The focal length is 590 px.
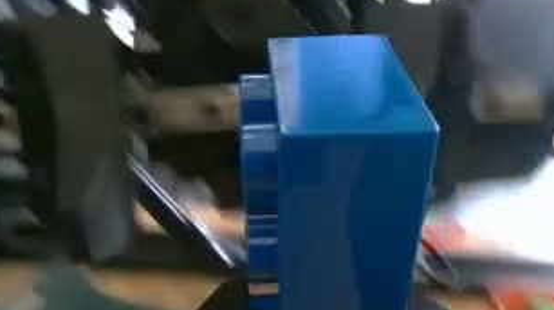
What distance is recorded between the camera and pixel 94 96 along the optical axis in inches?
5.66

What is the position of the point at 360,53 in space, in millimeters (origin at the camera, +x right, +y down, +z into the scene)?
(13, -15, 91)

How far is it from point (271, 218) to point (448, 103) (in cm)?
9.6

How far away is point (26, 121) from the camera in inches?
6.07

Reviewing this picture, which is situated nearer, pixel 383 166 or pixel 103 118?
pixel 383 166

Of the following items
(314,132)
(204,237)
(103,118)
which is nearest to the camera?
(314,132)

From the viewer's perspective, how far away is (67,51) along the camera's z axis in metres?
0.146

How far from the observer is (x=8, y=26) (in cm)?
15.0

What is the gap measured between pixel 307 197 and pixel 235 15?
0.101 meters

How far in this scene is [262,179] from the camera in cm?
7.8

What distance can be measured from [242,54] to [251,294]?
93 mm

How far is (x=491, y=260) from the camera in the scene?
63.7 centimetres

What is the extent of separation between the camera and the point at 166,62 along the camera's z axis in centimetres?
16.5

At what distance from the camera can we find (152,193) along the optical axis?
54.9 centimetres

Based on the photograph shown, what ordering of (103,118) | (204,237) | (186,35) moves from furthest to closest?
(204,237)
(186,35)
(103,118)

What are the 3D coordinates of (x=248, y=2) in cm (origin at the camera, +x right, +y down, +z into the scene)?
(-0.8, -4.1, 16.5)

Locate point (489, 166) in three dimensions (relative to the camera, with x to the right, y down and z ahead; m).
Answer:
(0.060, 0.003, 0.167)

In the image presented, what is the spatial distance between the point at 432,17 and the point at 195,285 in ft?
1.469

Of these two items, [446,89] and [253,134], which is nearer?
[253,134]

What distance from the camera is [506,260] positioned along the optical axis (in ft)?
2.095

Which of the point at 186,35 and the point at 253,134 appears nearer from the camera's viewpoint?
the point at 253,134

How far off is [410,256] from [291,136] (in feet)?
0.084
